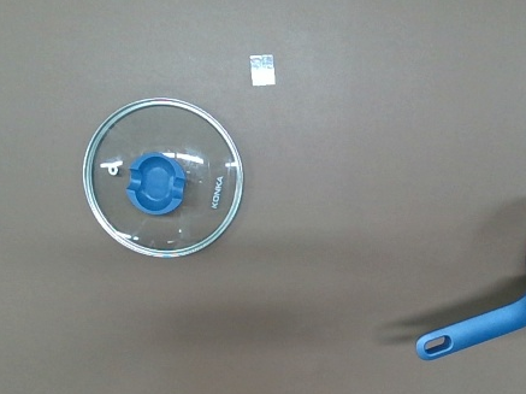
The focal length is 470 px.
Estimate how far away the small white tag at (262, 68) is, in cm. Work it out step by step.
True size ≈ 3.0 cm
Opposite edges: (262, 56), (263, 85)
Size in the image = sqrt((263 - 262)^2 + (85 - 56)^2) = 29 px
Depth = focal length * true size / size in the image = 470 * 3.0 / 29 = 48.6 cm
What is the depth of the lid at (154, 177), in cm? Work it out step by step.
True size ≈ 17.0 cm
Opposite edges: (83, 177), (242, 177)
Size in the image = 242 - 83 = 159 px
Depth = focal length * true size / size in the image = 470 * 17.0 / 159 = 50.3 cm
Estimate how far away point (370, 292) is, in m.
0.554
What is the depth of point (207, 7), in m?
0.479
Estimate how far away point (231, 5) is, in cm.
48.0
